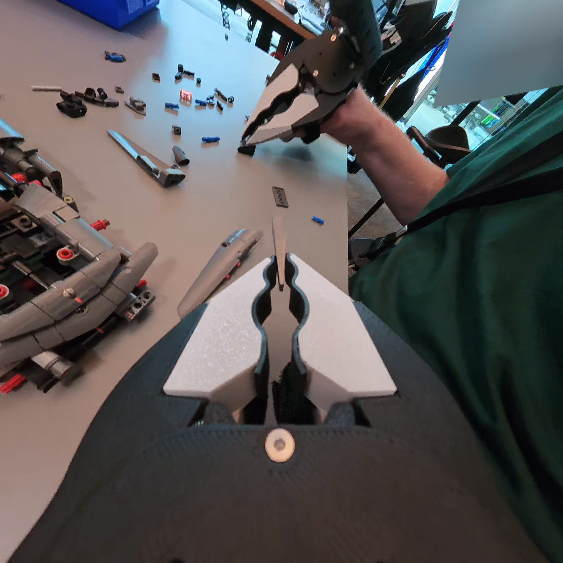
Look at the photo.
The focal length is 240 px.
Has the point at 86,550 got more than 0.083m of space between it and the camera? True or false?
false
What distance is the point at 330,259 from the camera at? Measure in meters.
around 0.277m
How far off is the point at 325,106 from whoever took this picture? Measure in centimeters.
around 28.6cm
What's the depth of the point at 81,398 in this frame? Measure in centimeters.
around 13.3cm
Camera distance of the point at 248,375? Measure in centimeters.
around 6.8cm
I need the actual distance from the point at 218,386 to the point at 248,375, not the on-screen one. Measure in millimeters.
around 9mm
